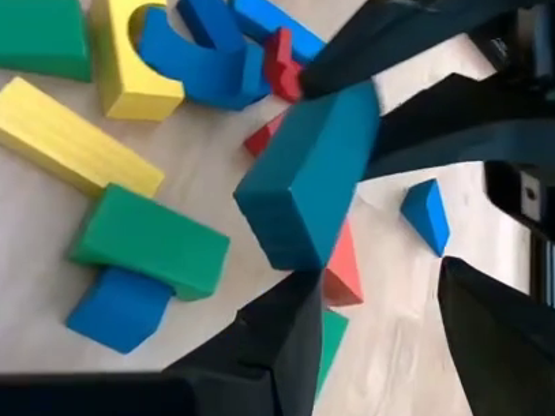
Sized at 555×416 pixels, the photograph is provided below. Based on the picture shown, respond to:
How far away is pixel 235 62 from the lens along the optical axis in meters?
0.255

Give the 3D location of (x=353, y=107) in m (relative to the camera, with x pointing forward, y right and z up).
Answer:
(0.118, 0.021, 0.027)

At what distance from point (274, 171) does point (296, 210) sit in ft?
0.035

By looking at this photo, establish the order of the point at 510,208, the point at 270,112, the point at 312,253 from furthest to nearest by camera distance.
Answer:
the point at 270,112
the point at 510,208
the point at 312,253

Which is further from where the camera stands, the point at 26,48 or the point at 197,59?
the point at 197,59

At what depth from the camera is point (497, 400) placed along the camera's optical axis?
2.84 inches

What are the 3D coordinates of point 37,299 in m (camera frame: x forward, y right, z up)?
(0.194, -0.096, -0.037)

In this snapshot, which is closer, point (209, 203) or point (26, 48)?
point (26, 48)

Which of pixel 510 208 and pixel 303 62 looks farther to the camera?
pixel 303 62

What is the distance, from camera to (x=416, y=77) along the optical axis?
413mm

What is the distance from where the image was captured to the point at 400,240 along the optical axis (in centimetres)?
33.7

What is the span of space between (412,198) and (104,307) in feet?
0.786

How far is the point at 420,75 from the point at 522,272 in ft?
0.763

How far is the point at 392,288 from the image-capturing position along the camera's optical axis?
318 millimetres

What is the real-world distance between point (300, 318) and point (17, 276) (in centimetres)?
15.6

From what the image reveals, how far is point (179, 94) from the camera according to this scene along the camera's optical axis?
0.223 metres

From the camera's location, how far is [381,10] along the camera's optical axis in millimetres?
116

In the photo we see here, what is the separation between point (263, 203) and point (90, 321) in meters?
0.132

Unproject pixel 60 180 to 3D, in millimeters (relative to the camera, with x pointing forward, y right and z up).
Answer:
(210, -95, 12)

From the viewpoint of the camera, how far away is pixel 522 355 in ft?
0.209

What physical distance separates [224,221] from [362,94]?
0.144 meters

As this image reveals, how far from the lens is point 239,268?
0.822 feet

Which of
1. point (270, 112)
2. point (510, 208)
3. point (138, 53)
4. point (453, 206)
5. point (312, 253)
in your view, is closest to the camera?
point (312, 253)
